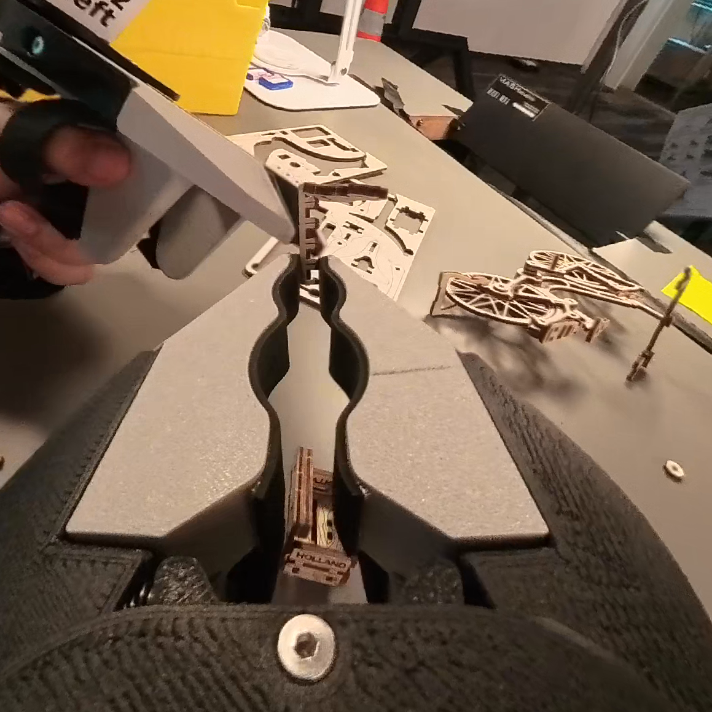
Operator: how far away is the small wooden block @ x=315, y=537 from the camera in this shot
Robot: Approximately 174 millimeters.
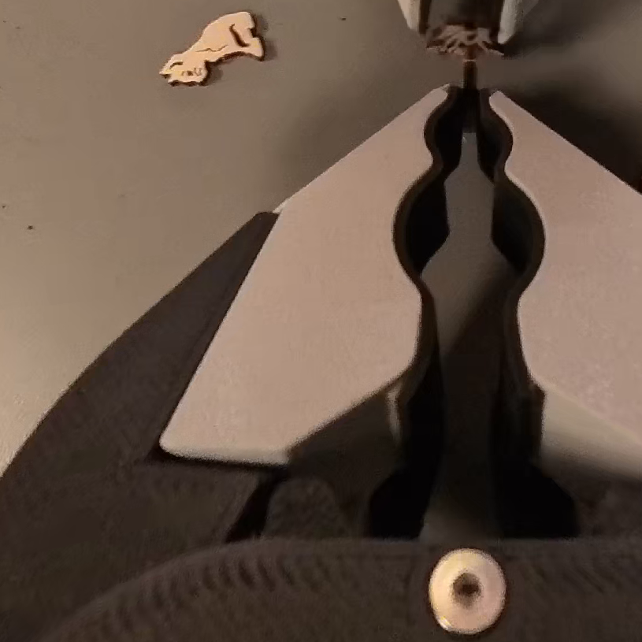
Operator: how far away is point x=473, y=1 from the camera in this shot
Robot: Approximately 151 millimeters.
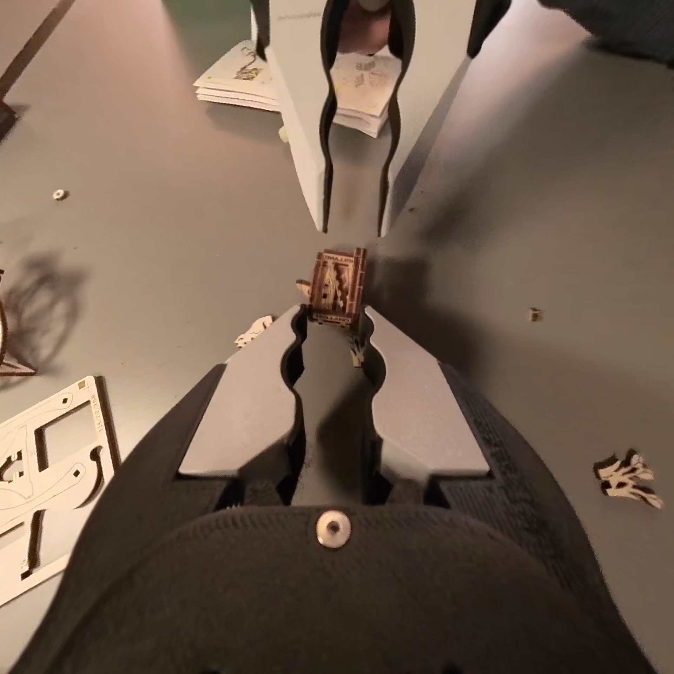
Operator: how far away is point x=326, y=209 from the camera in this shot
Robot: Approximately 124 millimeters.
